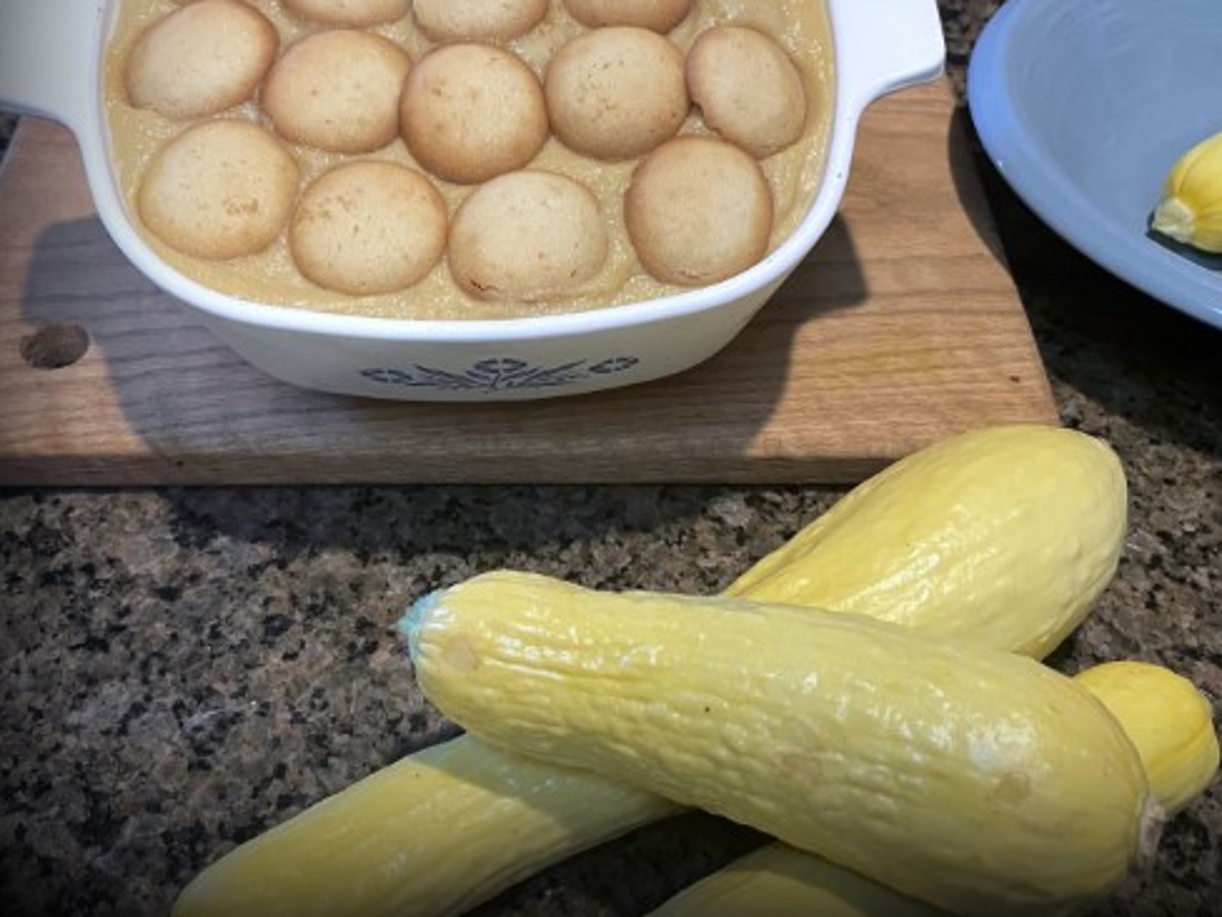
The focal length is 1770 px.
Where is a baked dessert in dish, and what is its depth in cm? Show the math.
Pixel: (472, 51)
Endpoints: (106, 76), (827, 31)
Span in the image = sqrt((827 - 106)^2 + (76 - 31)^2) = 722 px
Physical span ≈ 20.4 cm
Distance from the camera = focal length * physical span / span in the image = 1770 * 20.4 / 722 = 50.0 cm
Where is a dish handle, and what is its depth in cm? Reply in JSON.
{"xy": [48, 36], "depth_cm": 46.4}
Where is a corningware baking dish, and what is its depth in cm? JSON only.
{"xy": [456, 349], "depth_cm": 44.5}
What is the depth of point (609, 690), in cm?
38.6
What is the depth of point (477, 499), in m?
0.51
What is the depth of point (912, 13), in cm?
49.5
